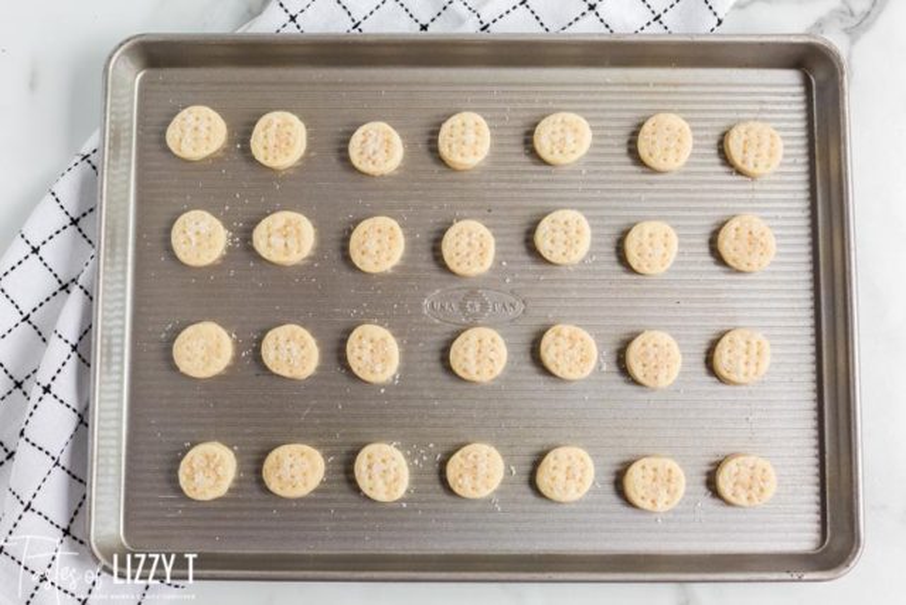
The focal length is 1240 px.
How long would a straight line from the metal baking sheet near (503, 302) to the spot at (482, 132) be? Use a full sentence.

The 3D distance between the metal baking sheet near (503, 302) and the spot at (482, 132) comes to 0.105 m.

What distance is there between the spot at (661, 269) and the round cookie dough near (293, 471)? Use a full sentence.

The 3D distance between the spot at (661, 269) and the round cookie dough near (293, 471) comes to 0.252 m.

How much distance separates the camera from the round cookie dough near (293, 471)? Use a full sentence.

Measured from the camera, the round cookie dough near (293, 471) is 0.744 m away.

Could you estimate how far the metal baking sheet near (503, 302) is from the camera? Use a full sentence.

Measured from the camera, the metal baking sheet near (503, 302) is 0.759 m away.

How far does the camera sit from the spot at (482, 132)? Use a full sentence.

The distance from the camera to the spot at (482, 132) is 0.763 m.

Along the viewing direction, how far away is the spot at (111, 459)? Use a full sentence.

Seen from the camera, the spot at (111, 459) lies at a depth of 0.756 m.

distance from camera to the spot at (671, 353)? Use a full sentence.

The spot at (671, 353) has a depth from the camera of 0.746 m.

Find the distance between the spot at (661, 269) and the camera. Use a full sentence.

Relative to the camera, the spot at (661, 269) sits at a depth of 0.752 m.

